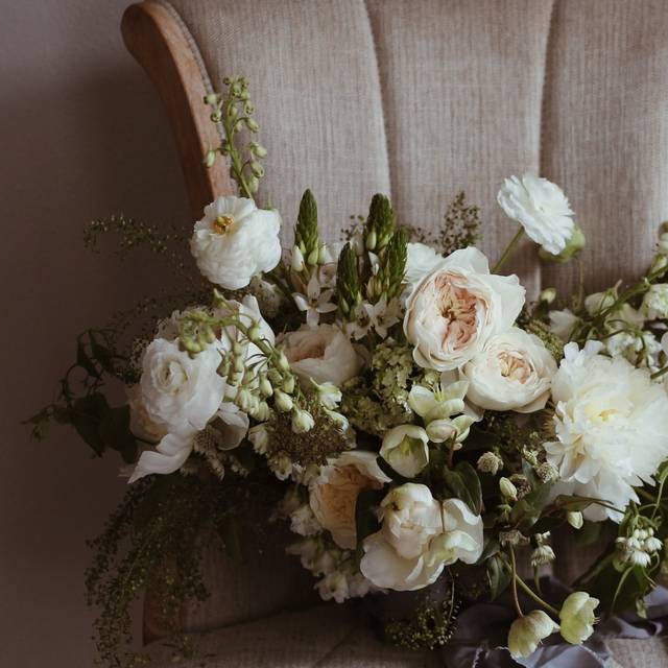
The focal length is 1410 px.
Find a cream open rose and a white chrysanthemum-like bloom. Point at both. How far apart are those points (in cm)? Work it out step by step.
Cream open rose: pixel (459, 310), depth ≈ 106.4 cm
White chrysanthemum-like bloom: pixel (606, 429), depth ≈ 106.4 cm
Gap across the image ≈ 14.3 cm
Depth gap = 106.4 - 106.4 = 0.0 cm
Distance = √(gap across the image² + depth gap²) = √(14.3² + 0.0²) = 14.3 cm
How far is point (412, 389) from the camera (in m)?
1.050
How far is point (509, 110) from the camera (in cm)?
129.8
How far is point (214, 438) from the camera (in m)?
1.094
